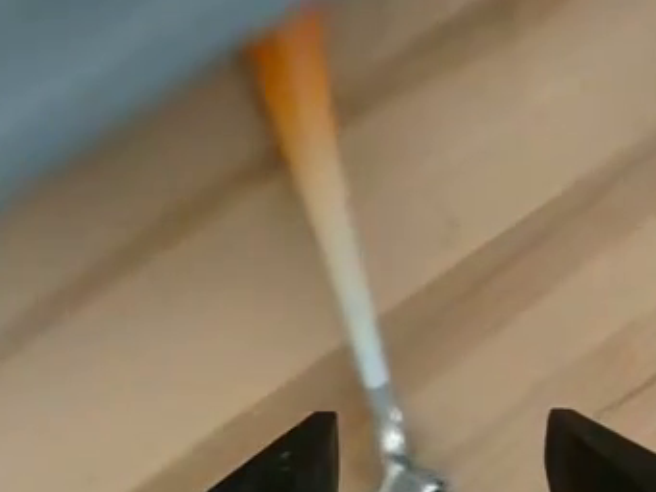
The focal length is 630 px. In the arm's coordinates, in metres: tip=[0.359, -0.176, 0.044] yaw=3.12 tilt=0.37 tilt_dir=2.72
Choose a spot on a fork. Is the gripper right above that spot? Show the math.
Fork: pixel (362, 346)
Going straight down, the gripper lands at: (368, 340)
Error right in the picture ~ -0.001 m
Error up in the picture ~ -0.002 m
Picture right, in the arm's axes = (cos(yaw), sin(yaw)) = (cos(3.12), sin(3.12)) = (-1.000, 0.022)
Picture up, in the arm's axes = (-sin(yaw), cos(yaw)) = (-0.022, -1.000)
Move = error right * picture right + error up * picture up = -0.001 * (-1.000, 0.022) + (-0.002) * (-0.022, -1.000) = (0.001, 0.002) m
New position = tip + move = (0.359, -0.176) + (0.001, 0.002) = (0.360, -0.174) m
Length of the move = sqrt(0.001**2 + 0.002**2) = 0.002 m
Lined up (within 0.02 m)? 0.002 < 0.02, so yes
